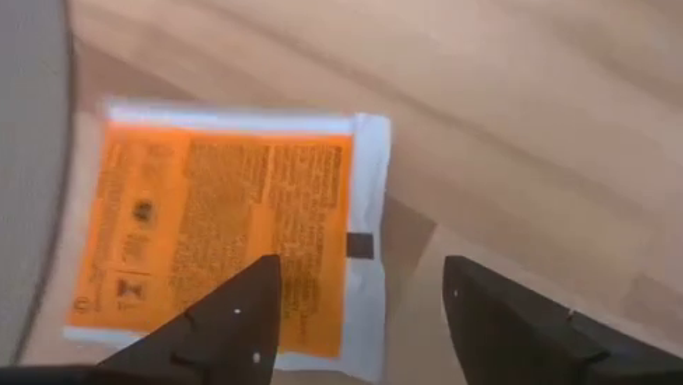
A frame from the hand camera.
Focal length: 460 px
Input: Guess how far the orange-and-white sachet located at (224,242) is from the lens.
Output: 11.9 cm.
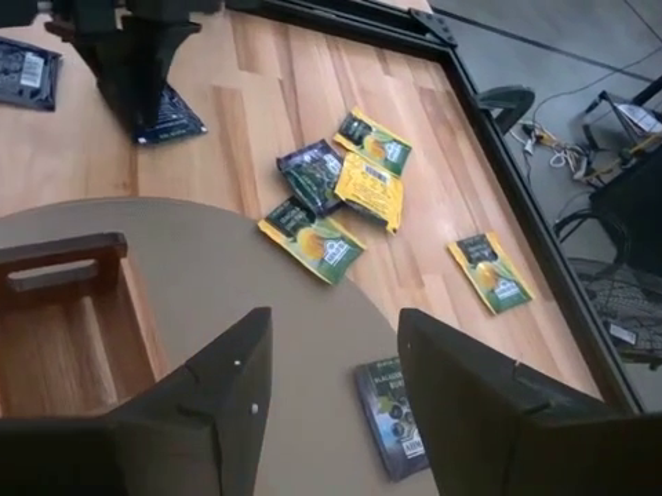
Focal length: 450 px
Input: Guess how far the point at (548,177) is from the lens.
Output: 226.4 cm.
